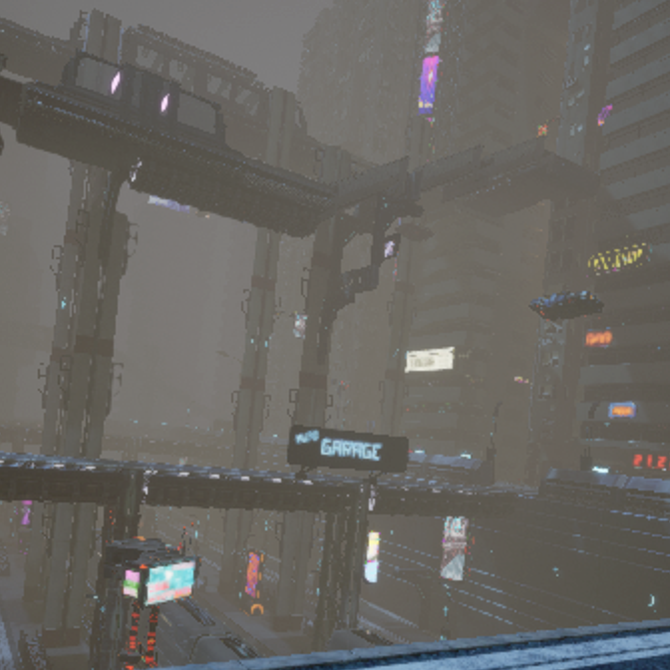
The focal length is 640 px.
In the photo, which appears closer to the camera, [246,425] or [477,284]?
[246,425]

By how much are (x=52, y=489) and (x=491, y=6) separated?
70547mm

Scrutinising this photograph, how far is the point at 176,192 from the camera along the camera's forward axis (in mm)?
39259

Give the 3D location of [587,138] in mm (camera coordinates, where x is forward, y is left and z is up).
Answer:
(60151, -22595, 17005)

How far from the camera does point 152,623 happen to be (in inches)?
874

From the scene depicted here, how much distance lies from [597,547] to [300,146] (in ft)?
145

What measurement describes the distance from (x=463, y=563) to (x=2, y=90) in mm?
41917

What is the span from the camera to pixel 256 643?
41882mm

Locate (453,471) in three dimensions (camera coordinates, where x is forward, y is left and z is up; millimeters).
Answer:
(50265, -9574, -11230)

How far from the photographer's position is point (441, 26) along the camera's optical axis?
258ft

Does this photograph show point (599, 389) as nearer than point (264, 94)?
Yes

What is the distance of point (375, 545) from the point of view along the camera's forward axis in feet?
124

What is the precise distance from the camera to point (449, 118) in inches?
3105

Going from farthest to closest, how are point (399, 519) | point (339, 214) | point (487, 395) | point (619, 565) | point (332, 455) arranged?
point (487, 395)
point (399, 519)
point (339, 214)
point (619, 565)
point (332, 455)

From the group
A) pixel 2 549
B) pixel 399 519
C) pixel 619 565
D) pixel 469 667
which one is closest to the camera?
pixel 469 667

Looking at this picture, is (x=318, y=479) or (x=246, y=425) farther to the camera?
(x=246, y=425)

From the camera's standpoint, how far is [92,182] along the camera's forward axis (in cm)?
5143

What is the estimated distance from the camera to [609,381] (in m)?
50.5

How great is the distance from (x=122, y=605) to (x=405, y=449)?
1716 cm

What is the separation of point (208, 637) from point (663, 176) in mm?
46123

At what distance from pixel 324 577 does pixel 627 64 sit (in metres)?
48.0

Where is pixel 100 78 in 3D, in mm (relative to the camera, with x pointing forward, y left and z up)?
(52516, 17956, 19106)

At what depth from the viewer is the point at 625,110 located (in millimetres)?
55037
